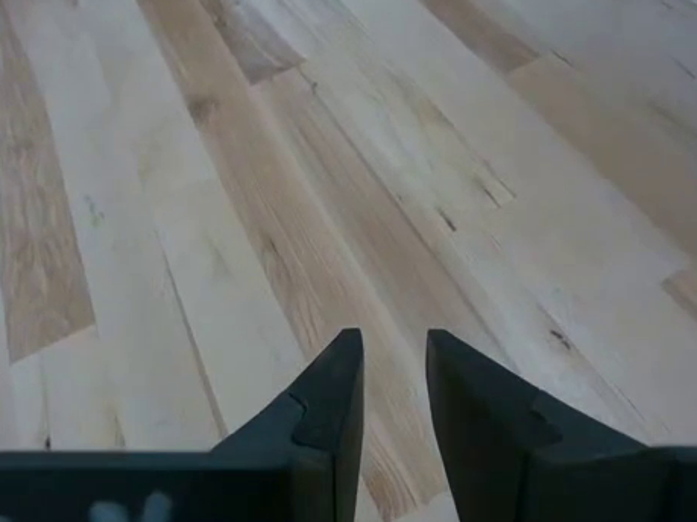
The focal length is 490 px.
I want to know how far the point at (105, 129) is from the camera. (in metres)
0.322 m
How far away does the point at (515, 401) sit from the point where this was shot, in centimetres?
7.2 cm
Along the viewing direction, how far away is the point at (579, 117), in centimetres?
27.2 cm
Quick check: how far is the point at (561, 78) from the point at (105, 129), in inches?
11.3 in
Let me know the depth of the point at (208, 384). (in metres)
0.226 m
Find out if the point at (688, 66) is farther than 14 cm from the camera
yes
